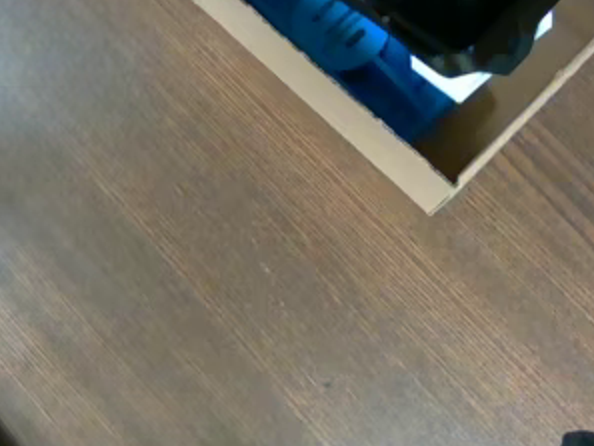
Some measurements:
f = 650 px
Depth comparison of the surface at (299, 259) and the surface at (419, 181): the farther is the surface at (299, 259).
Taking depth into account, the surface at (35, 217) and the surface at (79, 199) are 3.0cm apart.
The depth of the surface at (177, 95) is 39.0cm.
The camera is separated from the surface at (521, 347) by 36.0cm.
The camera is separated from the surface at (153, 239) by 38.2cm.
